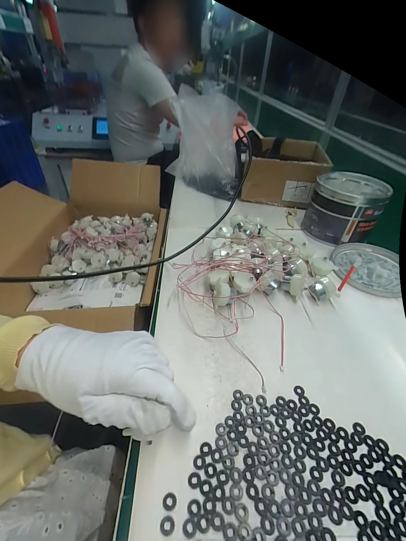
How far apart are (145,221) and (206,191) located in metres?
0.20

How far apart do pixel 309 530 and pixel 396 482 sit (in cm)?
8.6

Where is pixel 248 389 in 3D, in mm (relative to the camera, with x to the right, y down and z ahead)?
(47, 125, 257)

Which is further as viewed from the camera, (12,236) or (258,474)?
(12,236)

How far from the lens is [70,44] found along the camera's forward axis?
1794 mm

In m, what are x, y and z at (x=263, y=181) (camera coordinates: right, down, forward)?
(0.141, -0.207, 0.567)

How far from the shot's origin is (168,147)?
161.5cm

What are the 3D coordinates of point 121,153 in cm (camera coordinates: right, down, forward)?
(-41.0, -58.7, 122.9)

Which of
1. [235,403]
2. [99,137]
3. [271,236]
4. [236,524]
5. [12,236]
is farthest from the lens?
[99,137]

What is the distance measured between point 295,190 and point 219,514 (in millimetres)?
569

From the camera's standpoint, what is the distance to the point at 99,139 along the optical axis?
4.562 ft

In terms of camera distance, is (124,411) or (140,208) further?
(140,208)

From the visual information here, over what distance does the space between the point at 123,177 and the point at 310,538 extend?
76.6 centimetres

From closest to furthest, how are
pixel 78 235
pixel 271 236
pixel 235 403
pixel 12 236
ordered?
pixel 235 403
pixel 271 236
pixel 78 235
pixel 12 236

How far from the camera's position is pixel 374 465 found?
0.692 feet

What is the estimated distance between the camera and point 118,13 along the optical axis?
1.57m

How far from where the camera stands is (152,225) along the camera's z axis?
2.351 feet

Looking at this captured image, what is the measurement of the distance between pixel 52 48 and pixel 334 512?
6.583 feet

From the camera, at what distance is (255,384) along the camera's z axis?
0.26m

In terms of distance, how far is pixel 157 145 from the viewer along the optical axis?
1.23 metres

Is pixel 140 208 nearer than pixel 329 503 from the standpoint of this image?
No

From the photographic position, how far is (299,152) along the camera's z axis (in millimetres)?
697

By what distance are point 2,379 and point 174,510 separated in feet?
0.61
